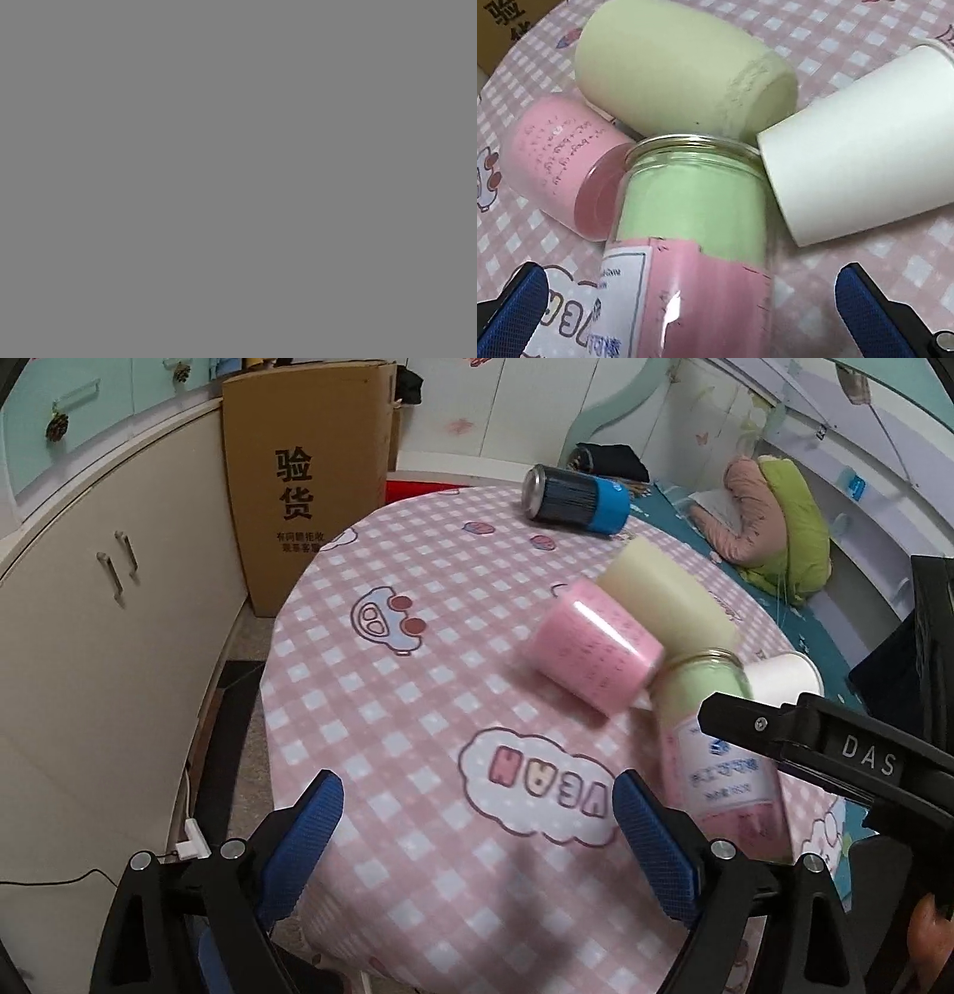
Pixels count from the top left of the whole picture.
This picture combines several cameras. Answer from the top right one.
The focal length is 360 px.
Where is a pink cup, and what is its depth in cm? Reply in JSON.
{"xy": [556, 159], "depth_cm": 16.3}
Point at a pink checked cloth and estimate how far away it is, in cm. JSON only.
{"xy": [891, 253], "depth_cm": 14.3}
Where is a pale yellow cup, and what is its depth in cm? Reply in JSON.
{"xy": [678, 79], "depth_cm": 15.3}
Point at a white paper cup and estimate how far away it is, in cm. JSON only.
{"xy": [876, 147], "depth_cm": 10.7}
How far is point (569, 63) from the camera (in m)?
0.305
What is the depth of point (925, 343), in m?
0.065
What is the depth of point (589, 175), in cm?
15.6
